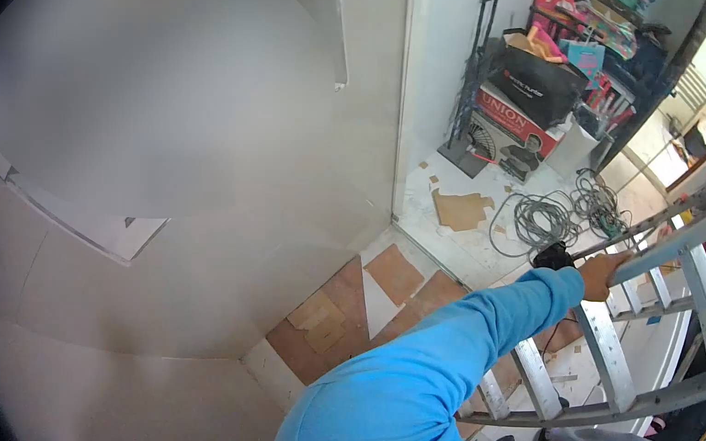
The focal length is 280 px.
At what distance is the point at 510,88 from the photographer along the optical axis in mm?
1101

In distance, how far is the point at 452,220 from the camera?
1460 millimetres

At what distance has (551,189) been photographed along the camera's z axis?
1511 mm

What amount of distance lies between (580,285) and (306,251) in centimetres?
114.1

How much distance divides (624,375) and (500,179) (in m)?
1.410

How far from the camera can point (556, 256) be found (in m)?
1.255

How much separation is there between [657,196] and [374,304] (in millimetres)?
2822

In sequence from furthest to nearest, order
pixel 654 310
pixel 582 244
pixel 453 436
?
pixel 582 244, pixel 654 310, pixel 453 436

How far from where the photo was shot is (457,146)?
5.408ft

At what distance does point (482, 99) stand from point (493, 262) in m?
0.875

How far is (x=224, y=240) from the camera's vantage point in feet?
3.339

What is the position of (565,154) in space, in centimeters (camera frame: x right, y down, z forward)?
(145.2, -46.7, 152.6)

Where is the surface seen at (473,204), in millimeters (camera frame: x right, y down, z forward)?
(683, -90, 1512)

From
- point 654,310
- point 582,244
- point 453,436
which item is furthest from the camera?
point 582,244

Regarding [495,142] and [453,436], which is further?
[495,142]

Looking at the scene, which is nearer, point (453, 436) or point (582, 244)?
point (453, 436)

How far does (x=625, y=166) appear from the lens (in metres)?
1.424

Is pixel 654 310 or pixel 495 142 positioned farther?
pixel 495 142

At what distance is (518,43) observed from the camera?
3.079 ft

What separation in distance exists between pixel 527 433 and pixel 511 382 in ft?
1.102

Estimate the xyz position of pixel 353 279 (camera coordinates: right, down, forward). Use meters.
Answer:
(-0.002, 0.296, 1.409)

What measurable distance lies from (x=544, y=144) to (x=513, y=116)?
22.1 cm

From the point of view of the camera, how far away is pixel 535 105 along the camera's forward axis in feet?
3.559
